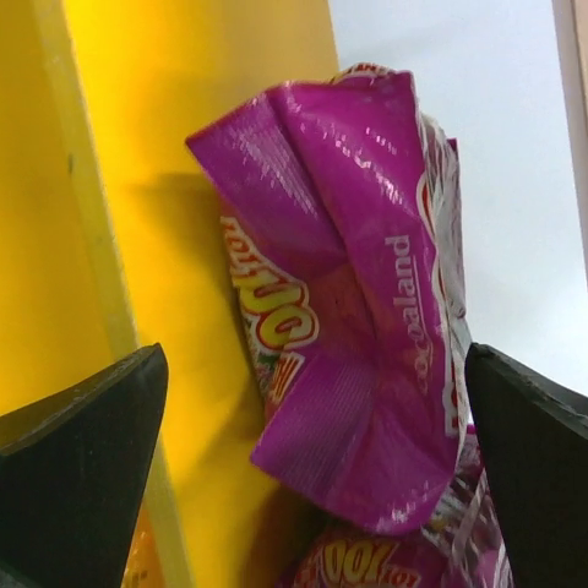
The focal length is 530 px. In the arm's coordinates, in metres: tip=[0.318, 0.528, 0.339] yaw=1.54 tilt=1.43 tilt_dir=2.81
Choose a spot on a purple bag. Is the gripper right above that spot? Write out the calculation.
Purple bag: at (344, 308)
Going straight down, the gripper lands at: (315, 355)
Error right in the picture ≈ 0.006 m
Error up in the picture ≈ 0.014 m
Picture right, in the arm's axes = (cos(yaw), sin(yaw)) = (cos(1.54), sin(1.54)) = (0.031, 1.000)
Picture up, in the arm's axes = (-sin(yaw), cos(yaw)) = (-1.000, 0.031)
Move = error right * picture right + error up * picture up = 0.006 * (0.031, 1.000) + 0.014 * (-1.000, 0.031) = (-0.014, 0.006) m
Target = tip + move = (0.318, 0.528) + (-0.014, 0.006) = (0.304, 0.534) m
Distance to move = sqrt((-0.014)^2 + 0.006^2) = 0.015 m
Lined up (within 0.02 m)? 0.015 < 0.02, so yes
